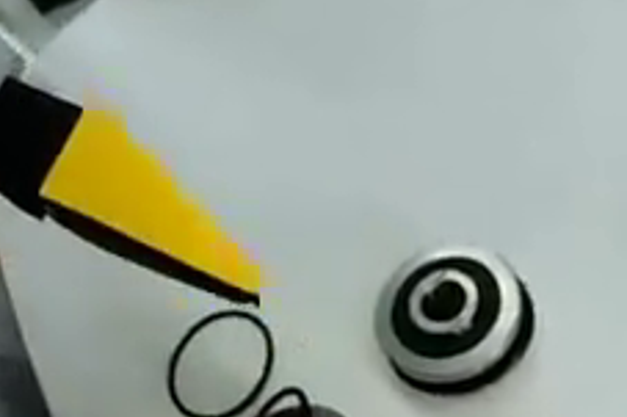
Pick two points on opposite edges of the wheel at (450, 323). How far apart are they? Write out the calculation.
Physical size ≈ 4.1 cm
Edges: (398, 376), (507, 266)
Size in pixels = √((507 − 398)² + (376 − 266)²) = 155 px
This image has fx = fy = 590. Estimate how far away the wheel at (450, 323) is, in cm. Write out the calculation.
Distance = focal length × physical size / size in pixels = 590 × 4.1 / 155 = 15.6 cm
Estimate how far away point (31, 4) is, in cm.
281.1
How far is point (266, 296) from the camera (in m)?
0.204
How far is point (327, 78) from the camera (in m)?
0.273
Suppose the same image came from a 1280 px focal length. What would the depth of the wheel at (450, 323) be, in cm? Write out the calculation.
Distance = focal length × physical size / size in pixels = 1280 × 4.1 / 155 = 33.9 cm
